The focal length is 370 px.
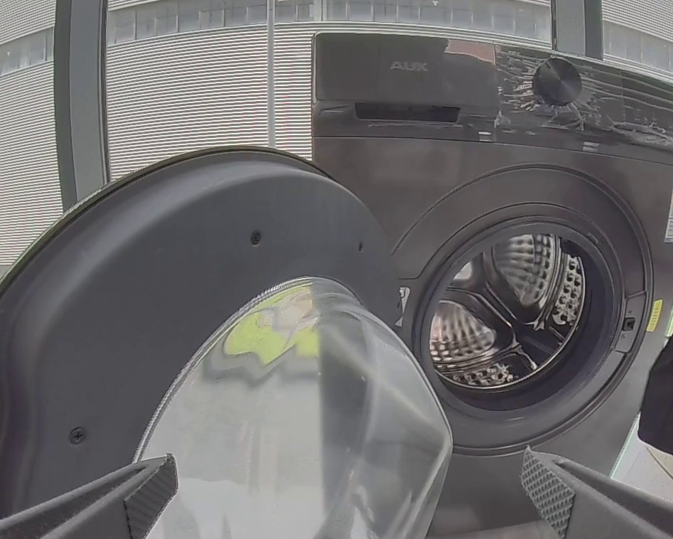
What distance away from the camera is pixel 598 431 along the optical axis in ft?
1.794

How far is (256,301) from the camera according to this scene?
21.3 centimetres

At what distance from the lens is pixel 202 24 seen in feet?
3.160

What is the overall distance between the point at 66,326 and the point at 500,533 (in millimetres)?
838

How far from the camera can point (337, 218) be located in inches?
10.90

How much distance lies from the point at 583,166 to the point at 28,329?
1.813 ft

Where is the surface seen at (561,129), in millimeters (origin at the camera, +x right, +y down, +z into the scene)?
(278, -174, 397)

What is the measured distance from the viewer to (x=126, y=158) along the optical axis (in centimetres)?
106.9

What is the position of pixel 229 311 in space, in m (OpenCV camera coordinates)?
(-0.058, 0.022, 0.195)

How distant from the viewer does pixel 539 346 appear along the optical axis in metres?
0.716

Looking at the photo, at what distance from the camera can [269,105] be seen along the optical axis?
1027 mm

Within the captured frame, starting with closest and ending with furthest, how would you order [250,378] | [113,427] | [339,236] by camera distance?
[113,427] → [250,378] → [339,236]

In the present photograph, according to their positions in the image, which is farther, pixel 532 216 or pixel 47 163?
pixel 47 163

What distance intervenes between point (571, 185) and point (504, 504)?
58.3 cm

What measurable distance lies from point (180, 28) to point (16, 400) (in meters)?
1.218

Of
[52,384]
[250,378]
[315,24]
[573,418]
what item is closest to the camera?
[52,384]

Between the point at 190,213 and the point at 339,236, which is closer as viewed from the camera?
the point at 190,213

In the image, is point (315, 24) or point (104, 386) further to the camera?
point (315, 24)

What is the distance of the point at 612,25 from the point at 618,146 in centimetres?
98.1

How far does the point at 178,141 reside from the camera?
3.483ft

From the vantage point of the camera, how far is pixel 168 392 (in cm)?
16.6

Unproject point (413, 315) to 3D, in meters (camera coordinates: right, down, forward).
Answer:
(0.103, 0.061, 0.484)

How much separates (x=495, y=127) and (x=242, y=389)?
1.286 ft
